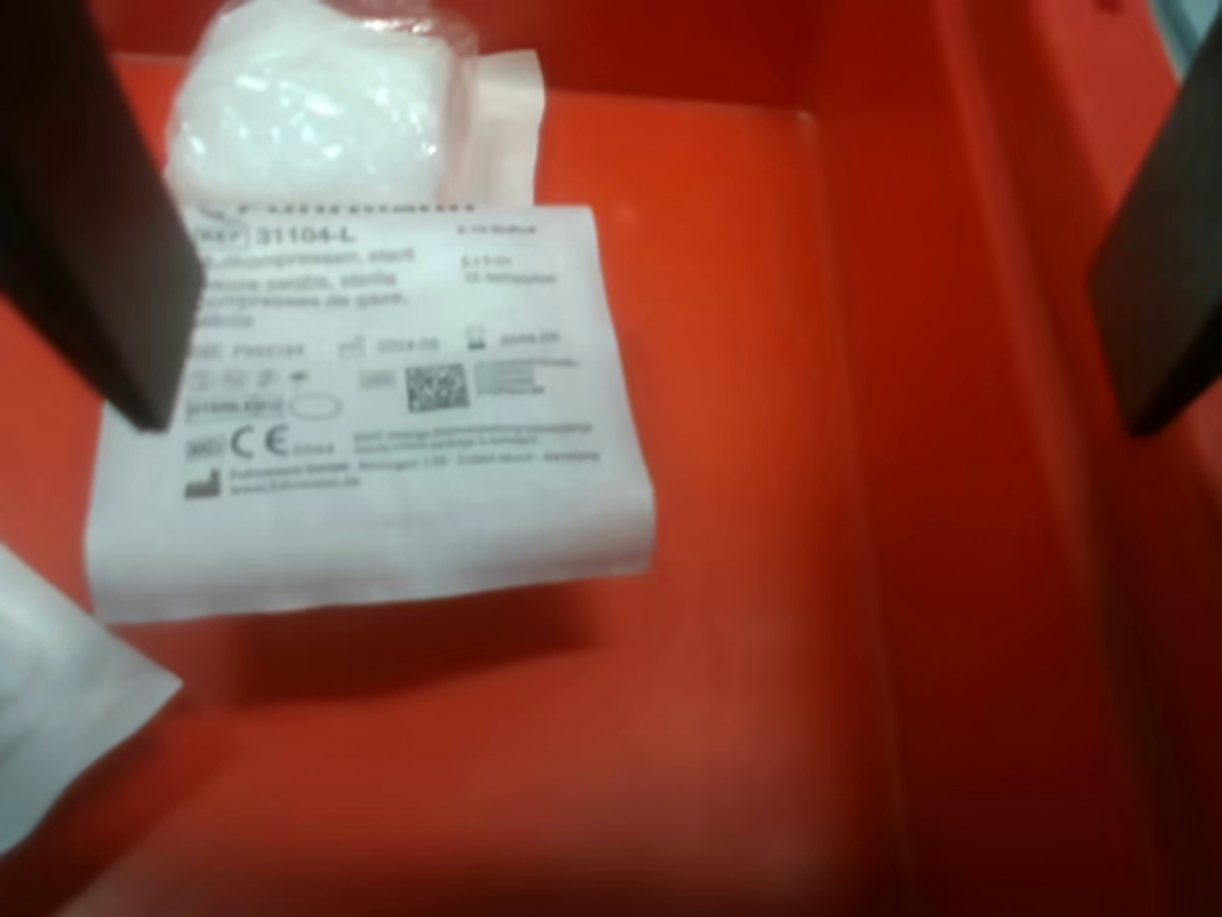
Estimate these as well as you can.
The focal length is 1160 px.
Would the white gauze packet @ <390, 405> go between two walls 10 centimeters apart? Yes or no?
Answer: Yes
